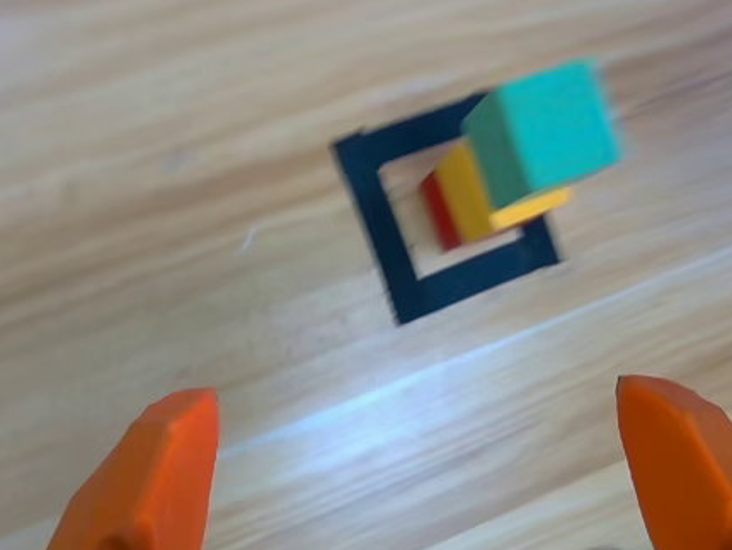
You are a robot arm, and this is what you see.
1. Please work out how wide the green cube seen at 540,133 is. In metres, please.
0.052 metres
2. What's the camera depth reading for the green cube seen at 540,133? In metres, please.
0.246 metres
